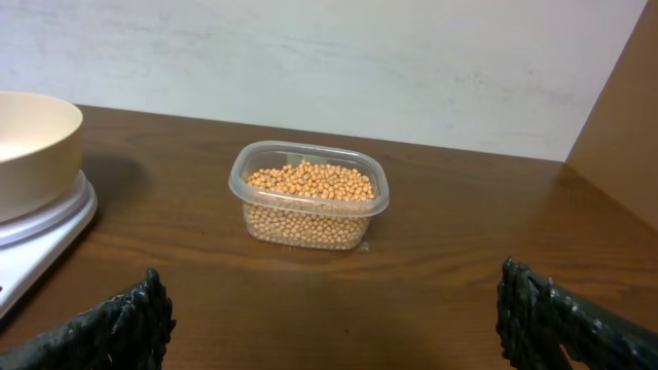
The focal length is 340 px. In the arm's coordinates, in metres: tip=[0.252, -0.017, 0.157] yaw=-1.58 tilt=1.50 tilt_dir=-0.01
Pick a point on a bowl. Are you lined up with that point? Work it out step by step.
Bowl: at (39, 118)
Spot straight below the gripper: below the image
Offset right in the image: about -0.285 m
Offset up in the image: about 0.254 m
Image right, in the arm's axes = (cos(yaw), sin(yaw)) = (cos(-1.58), sin(-1.58)) = (-0.009, -1.000)
Image up, in the arm's axes = (-sin(yaw), cos(yaw)) = (1.000, -0.009)
Move = offset right * image right + offset up * image up = -0.285 * (-0.009, -1.000) + 0.254 * (1.000, -0.009) = (0.257, 0.283) m
Goal = tip + move = (0.252, -0.017) + (0.257, 0.283) = (0.509, 0.266) m
Length of the move = sqrt(0.257^2 + 0.283^2) = 0.382 m
Lined up (within 0.02 m)? 0.382 >= 0.02, so no
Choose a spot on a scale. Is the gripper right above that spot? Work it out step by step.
Scale: at (37, 234)
Spot straight below the gripper: below the image
Offset right in the image: about -0.231 m
Offset up in the image: about 0.156 m
Image right, in the arm's axes = (cos(yaw), sin(yaw)) = (cos(-1.58), sin(-1.58)) = (-0.009, -1.000)
Image up, in the arm's axes = (-sin(yaw), cos(yaw)) = (1.000, -0.009)
Move = offset right * image right + offset up * image up = -0.231 * (-0.009, -1.000) + 0.156 * (1.000, -0.009) = (0.158, 0.230) m
Goal = tip + move = (0.252, -0.017) + (0.158, 0.230) = (0.410, 0.213) m
Length of the move = sqrt(0.158^2 + 0.230^2) = 0.279 m
Lined up (within 0.02 m)? 0.279 >= 0.02, so no
